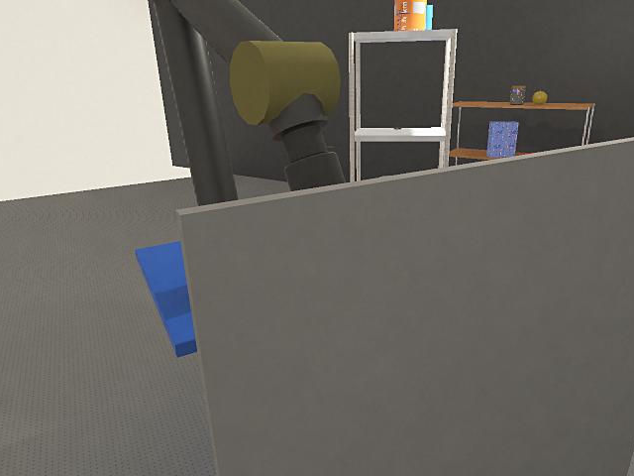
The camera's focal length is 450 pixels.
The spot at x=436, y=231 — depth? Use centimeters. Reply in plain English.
The photo places the spot at x=436, y=231 at a depth of 57.6 centimetres.
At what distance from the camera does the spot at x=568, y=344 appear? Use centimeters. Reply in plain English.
Along the camera's viewing axis, the spot at x=568, y=344 is 82.4 centimetres out.
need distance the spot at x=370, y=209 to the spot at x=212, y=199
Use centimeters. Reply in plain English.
The estimated distance from the spot at x=212, y=199 to the spot at x=370, y=209 is 45.6 centimetres.
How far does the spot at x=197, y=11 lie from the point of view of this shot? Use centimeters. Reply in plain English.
In this image, the depth of the spot at x=197, y=11 is roughly 70.8 centimetres.
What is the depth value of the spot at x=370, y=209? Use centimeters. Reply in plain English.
The spot at x=370, y=209 appears at a camera distance of 51.7 centimetres.
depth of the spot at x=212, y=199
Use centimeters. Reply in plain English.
The distance from the camera to the spot at x=212, y=199 comes out to 88.5 centimetres.
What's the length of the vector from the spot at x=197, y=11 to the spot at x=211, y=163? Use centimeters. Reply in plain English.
The distance separating the spot at x=197, y=11 and the spot at x=211, y=163 is roughly 26.7 centimetres.
